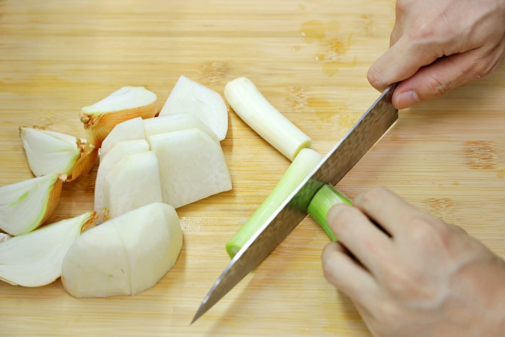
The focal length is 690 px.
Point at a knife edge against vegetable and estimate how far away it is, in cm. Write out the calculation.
Pixel: (303, 195)
Opposite edges: (191, 323), (393, 84)
Size in the image = √((393 - 191)² + (323 - 84)²) = 313 px
Actual size ≈ 18.9 cm
Distance from the camera = focal length · actual size / size in the image = 690 · 18.9 / 313 = 41.7 cm
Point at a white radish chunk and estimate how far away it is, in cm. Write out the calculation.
Pixel: (124, 254)
Opposite edges: (63, 285), (179, 223)
Size in the image = √((179 - 63)² + (285 - 223)²) = 132 px
Actual size ≈ 7.7 cm
Distance from the camera = focal length · actual size / size in the image = 690 · 7.7 / 132 = 40.2 cm
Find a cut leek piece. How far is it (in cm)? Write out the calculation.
Pixel: (276, 198)
Opposite edges: (228, 253), (316, 152)
Size in the image = √((316 - 228)² + (253 - 152)²) = 134 px
Actual size ≈ 8.3 cm
Distance from the camera = focal length · actual size / size in the image = 690 · 8.3 / 134 = 42.7 cm
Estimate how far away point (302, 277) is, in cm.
41.8
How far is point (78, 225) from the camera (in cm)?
41.7
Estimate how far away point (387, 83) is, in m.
0.443
